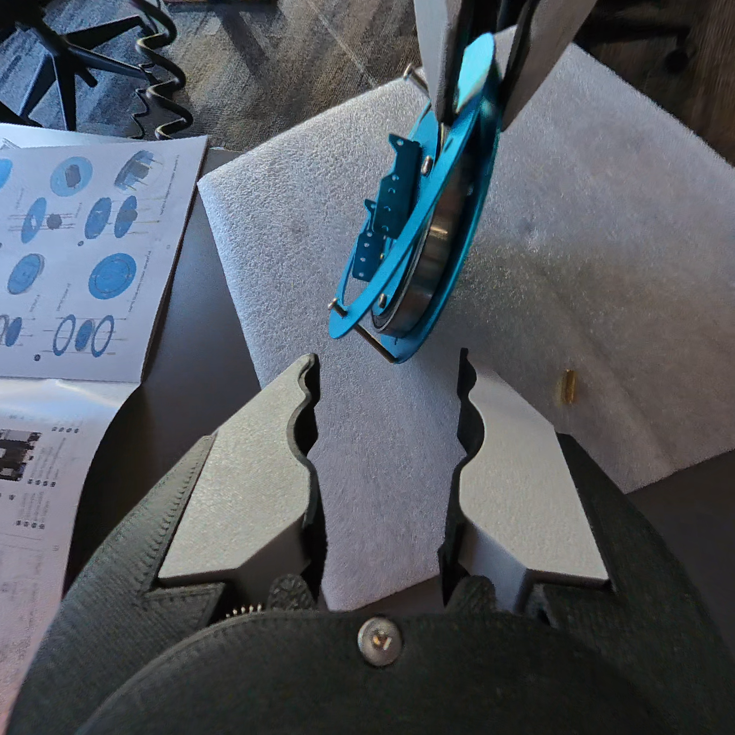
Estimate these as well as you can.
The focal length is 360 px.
Operator: how far the surface at (126,112) from the surface at (279,487)
Give it in cm. Round it. Answer in JSON.
Robot: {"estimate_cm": 212}
Operator: Figure out whether the surface at (486,207) or the surface at (43,282) is nearer the camera. Answer in JSON.
Robot: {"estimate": "surface at (486,207)"}
Operator: Let me know whether the surface at (279,487) is farther from the camera than 4 centimetres. Answer in JSON.
Robot: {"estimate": true}
Operator: How far would I have to move to get from the surface at (486,207) to the surface at (43,282) in a straight line? Give it in cm. Round it. Answer in JSON.
Robot: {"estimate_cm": 34}
Operator: What's the distance from my viewpoint to the surface at (724,36)? Give it in cm. Round it. Answer in JSON.
Robot: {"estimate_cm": 99}
